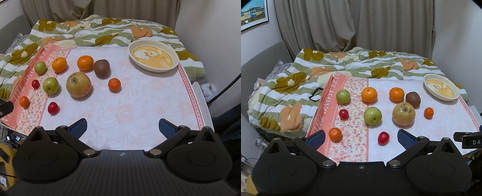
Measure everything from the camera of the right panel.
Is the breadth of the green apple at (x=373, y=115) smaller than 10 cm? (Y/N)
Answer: Y.
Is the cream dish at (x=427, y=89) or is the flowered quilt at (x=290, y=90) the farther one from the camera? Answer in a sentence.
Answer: Ranking the cream dish at (x=427, y=89) and the flowered quilt at (x=290, y=90) by depth, the farther comes out as the flowered quilt.
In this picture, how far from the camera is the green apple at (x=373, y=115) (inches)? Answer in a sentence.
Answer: The distance from the camera to the green apple at (x=373, y=115) is 12.4 in.
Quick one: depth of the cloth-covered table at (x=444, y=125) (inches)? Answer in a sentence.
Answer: Measured from the camera, the cloth-covered table at (x=444, y=125) is 12.3 in away.
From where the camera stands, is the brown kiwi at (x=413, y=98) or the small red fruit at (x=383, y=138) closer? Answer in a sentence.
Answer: Weighing the brown kiwi at (x=413, y=98) against the small red fruit at (x=383, y=138) for camera distance, the nearer is the small red fruit.
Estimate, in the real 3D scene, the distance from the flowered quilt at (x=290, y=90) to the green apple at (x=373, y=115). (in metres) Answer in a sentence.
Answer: Between the flowered quilt at (x=290, y=90) and the green apple at (x=373, y=115), the distance is 0.826 m.
